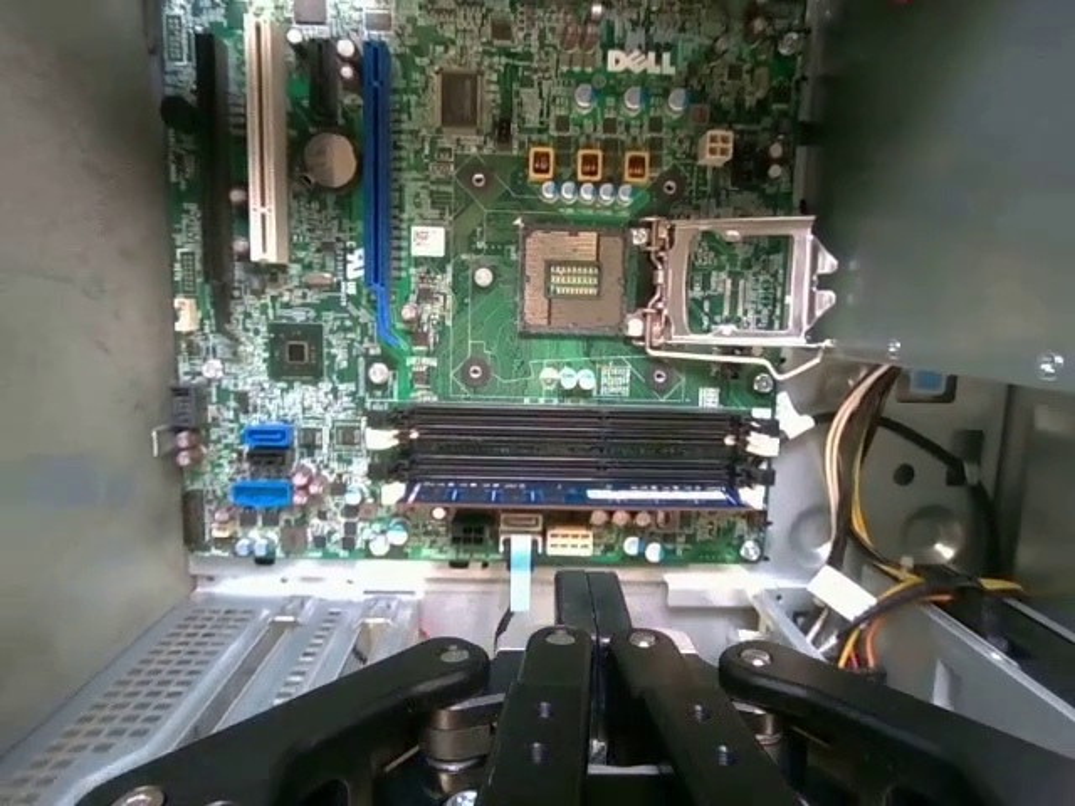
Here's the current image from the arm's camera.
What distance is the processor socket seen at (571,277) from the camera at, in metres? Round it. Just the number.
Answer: 0.26
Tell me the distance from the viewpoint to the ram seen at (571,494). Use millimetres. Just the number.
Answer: 260
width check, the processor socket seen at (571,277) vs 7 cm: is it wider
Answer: no
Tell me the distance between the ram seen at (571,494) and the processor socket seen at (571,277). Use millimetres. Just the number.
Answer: 86
